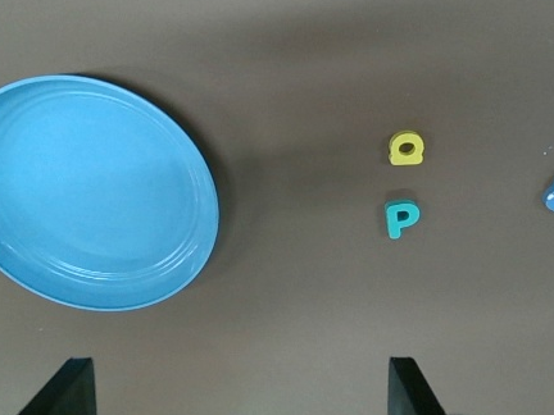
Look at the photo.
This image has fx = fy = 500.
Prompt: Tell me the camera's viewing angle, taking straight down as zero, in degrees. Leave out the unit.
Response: 29

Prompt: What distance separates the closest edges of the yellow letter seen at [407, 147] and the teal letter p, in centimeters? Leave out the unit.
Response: 3

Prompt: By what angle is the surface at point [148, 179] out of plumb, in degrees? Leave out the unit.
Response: 87

